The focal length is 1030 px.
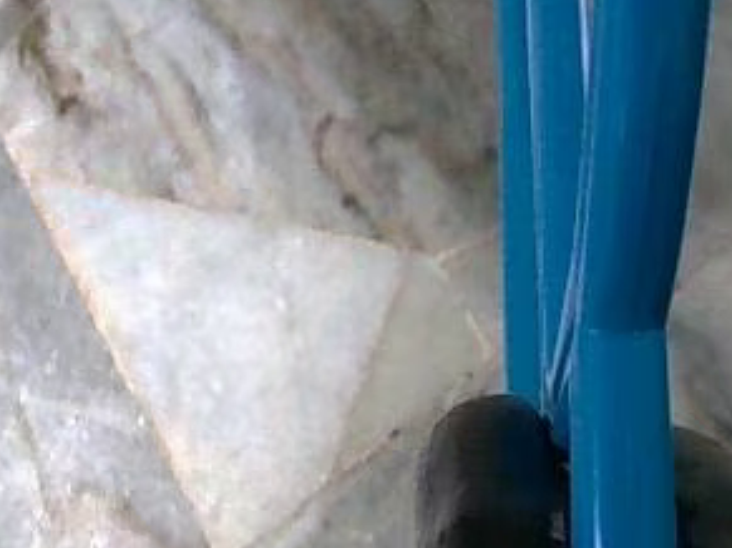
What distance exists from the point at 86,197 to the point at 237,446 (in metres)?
0.208

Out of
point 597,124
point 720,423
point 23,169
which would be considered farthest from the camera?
point 23,169

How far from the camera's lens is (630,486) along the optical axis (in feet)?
0.207

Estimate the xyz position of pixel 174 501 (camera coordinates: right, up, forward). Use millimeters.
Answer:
(-124, -149, 680)

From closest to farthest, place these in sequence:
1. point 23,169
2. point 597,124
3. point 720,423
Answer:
point 597,124
point 720,423
point 23,169

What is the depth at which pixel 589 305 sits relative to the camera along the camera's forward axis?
0.067 meters

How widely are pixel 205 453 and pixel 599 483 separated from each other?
0.641 metres

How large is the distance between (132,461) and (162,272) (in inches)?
5.07

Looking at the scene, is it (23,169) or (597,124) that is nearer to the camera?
(597,124)

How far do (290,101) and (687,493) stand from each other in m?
0.689

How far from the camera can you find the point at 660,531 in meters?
0.062

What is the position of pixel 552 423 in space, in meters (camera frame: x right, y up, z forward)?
(0.016, -0.013, 0.086)

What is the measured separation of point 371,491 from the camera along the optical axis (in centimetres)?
65.6

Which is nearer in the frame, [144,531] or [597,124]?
[597,124]

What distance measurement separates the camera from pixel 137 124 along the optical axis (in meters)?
0.758

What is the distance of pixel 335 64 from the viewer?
2.433ft

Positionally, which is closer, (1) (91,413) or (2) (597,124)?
(2) (597,124)

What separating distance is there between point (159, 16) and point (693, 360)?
447 millimetres

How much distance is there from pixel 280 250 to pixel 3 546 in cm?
26.7

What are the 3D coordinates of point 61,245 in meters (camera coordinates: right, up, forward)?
(-0.206, 0.018, 0.745)

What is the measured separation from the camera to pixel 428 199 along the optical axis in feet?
2.301

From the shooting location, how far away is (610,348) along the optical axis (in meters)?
0.067

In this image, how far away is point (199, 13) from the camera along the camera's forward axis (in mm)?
772
